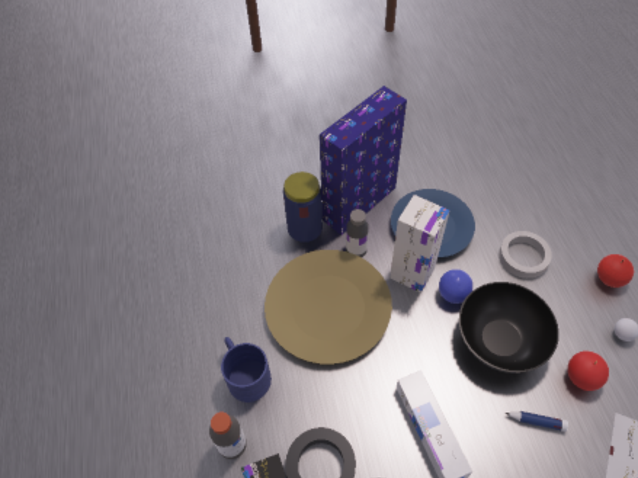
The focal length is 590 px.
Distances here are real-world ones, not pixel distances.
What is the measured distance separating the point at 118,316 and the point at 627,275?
0.993 m

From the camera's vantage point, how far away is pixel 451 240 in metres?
1.237

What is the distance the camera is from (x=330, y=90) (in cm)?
151.2

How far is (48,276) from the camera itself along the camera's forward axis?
1221 mm

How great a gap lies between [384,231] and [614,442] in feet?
1.895

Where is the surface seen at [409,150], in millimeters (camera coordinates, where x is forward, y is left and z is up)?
(1390, -216, 212)

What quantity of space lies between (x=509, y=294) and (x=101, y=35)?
4.283 ft

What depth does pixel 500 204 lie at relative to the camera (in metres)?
1.294

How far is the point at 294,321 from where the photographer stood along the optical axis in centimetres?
114.3

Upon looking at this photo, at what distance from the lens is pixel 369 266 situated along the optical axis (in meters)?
1.191

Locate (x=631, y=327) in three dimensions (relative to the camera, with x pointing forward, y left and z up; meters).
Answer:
(1.074, -0.581, -0.164)

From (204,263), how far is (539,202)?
745 millimetres

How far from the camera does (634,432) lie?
3.317ft

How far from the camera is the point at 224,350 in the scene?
112.0cm
